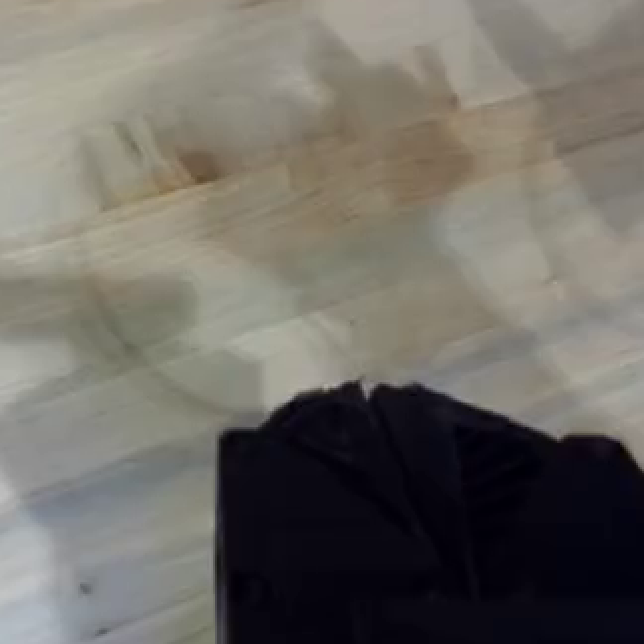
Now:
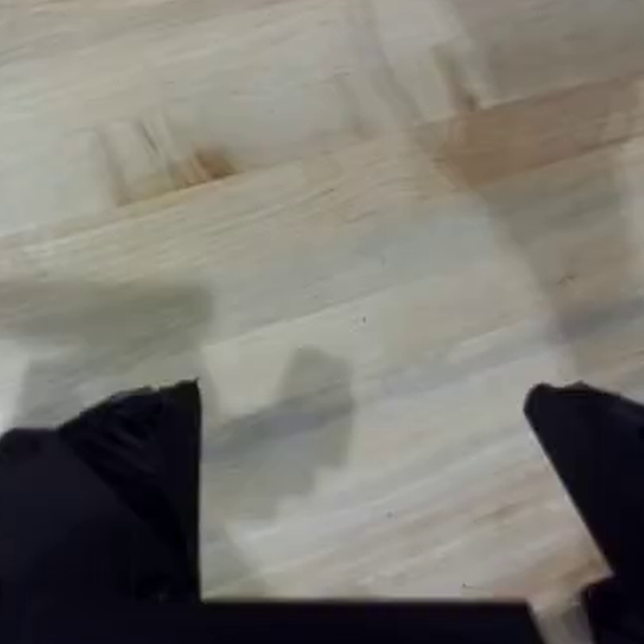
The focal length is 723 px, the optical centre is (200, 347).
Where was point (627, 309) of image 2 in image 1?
[607, 309]
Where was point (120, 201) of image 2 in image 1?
[104, 206]
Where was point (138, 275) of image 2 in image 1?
[123, 280]
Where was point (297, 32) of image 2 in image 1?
[281, 33]
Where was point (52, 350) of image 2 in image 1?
[37, 357]
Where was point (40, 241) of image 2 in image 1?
[24, 247]
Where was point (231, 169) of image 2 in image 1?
[216, 173]
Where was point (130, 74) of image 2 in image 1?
[113, 76]
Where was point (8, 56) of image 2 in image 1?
out of view
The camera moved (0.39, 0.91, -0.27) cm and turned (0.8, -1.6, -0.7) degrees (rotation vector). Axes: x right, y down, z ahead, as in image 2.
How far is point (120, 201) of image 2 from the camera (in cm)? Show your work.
Same point in image 1: (104, 206)
Lens distortion: small
With the camera's turn undone = (104, 206) rotated by (-0.8, 1.6, 0.7) degrees = (126, 216)
Shift in y = 216 - 201 = 15 px
Pixels from centre = 216 - 347 = -131 px
Depth = (focal length * move down - pixels from centre * move ahead) / shift = (723 * 0.91 - (-131) * (-0.27)) / 15 = (657.93 - 35.37) / 15 = 622.56 / 15 = 41.5 cm
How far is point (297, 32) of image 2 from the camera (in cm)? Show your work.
Same point in image 1: (281, 33)
Lens distortion: small
With the camera's turn undone = (281, 33) rotated by (-0.8, 1.6, 0.7) degrees = (305, 45)
Shift in y = 45 - 32 = 13 px
Pixels from centre = 45 - 347 = -302 px
Depth = (focal length * move down - pixels from centre * move ahead) / shift = (723 * 0.91 - (-302) * (-0.27)) / 13 = (657.93 - 81.54) / 13 = 576.39 / 13 = 44.3 cm
